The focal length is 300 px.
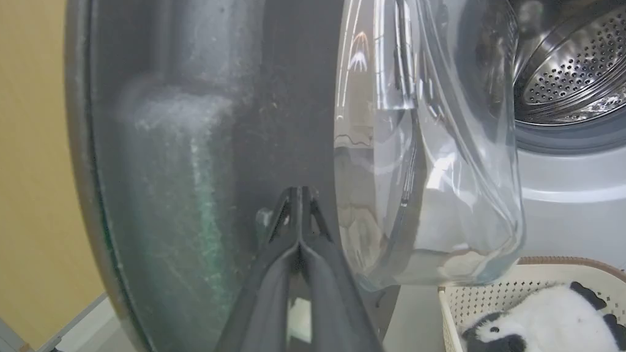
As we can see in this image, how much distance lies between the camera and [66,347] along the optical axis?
0.653 metres

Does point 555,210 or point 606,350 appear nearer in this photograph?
point 606,350

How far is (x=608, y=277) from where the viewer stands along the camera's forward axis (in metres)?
0.458

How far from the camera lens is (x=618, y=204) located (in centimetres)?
45.8

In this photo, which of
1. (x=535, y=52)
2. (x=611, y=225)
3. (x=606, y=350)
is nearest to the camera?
(x=606, y=350)

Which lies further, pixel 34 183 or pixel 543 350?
pixel 34 183

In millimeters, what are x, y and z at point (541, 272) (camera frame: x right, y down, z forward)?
(390, 165, 502)

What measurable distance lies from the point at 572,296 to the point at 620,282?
0.238 ft

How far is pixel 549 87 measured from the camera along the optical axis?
28.47 inches

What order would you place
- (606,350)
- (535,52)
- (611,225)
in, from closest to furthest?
(606,350) → (611,225) → (535,52)

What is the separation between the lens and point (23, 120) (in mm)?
509

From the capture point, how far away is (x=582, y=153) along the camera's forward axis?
458mm

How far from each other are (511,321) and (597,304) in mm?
129

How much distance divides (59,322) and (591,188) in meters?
1.038

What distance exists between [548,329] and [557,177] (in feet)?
0.781

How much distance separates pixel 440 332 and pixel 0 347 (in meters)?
0.847

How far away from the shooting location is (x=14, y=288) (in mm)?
525

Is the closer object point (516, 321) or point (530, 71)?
point (516, 321)

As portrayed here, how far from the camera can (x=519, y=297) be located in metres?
0.523

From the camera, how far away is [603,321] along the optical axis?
42.6 centimetres

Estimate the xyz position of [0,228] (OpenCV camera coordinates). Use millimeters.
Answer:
(-562, 95, 499)

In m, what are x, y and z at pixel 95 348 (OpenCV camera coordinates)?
(-0.511, 0.404, 0.665)

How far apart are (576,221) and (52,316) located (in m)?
1.014
